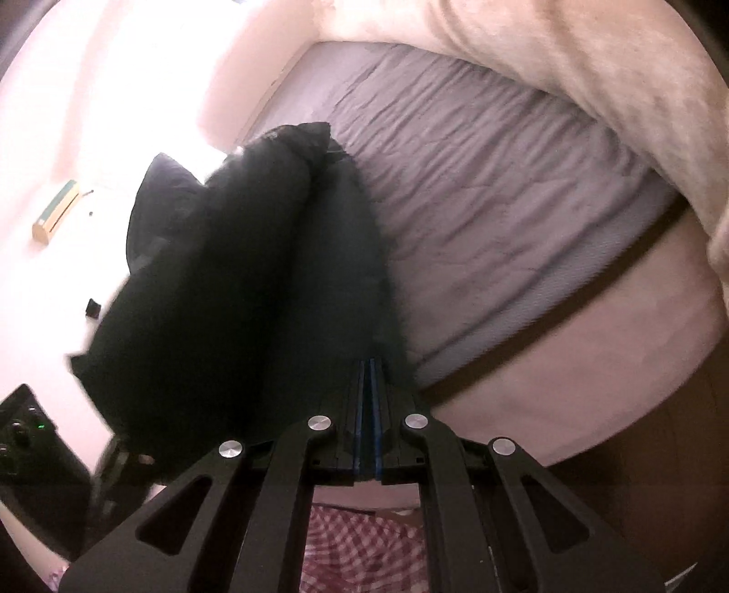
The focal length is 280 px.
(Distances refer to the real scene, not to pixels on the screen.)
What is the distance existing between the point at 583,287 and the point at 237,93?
213.7 cm

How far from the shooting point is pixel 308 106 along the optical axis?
16.73 inches

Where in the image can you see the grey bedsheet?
[479, 183]

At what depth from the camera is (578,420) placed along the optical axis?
0.259 feet

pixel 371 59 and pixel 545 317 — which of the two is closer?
pixel 545 317

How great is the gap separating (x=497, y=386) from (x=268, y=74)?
207.6 cm

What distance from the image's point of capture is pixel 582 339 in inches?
3.09

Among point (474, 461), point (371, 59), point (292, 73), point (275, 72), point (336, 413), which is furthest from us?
point (275, 72)

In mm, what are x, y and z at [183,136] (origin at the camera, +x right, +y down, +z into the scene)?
(-1337, -1221, 1526)

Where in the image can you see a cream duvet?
[592, 59]

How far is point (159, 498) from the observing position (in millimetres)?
39

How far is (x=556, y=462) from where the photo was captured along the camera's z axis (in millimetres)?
85

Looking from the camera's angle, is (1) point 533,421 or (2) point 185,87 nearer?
(1) point 533,421

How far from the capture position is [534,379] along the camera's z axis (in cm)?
9.0

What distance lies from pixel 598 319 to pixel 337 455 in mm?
98

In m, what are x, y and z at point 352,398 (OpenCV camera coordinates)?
(-0.003, 0.034, 0.092)

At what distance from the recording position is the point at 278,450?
63mm

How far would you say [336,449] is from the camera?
0.07 meters

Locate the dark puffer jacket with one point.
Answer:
(255, 292)

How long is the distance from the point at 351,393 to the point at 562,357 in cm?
8.0
